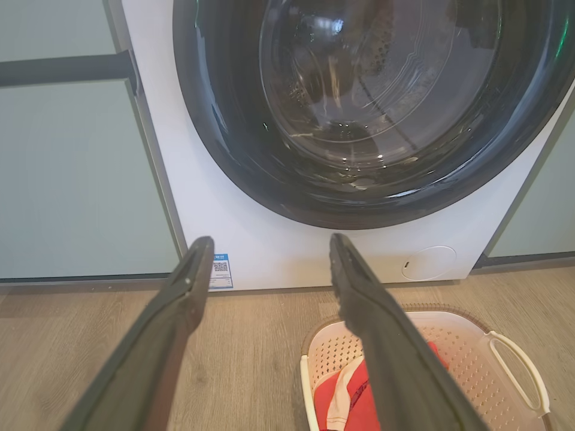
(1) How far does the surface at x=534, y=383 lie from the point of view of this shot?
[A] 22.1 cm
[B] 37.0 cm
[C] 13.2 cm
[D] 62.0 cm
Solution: B
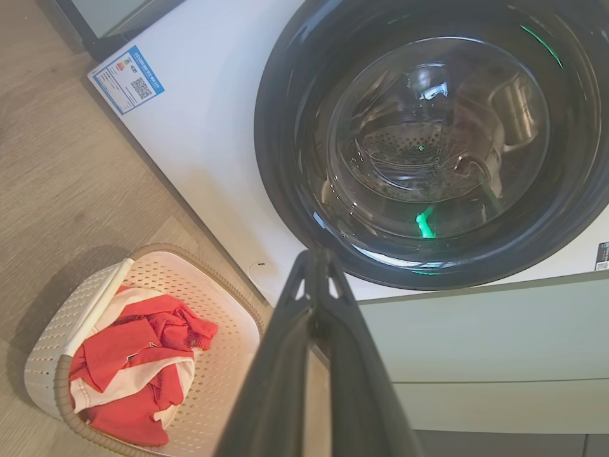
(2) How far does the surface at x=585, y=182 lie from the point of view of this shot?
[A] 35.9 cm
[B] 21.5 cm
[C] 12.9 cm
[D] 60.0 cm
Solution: A
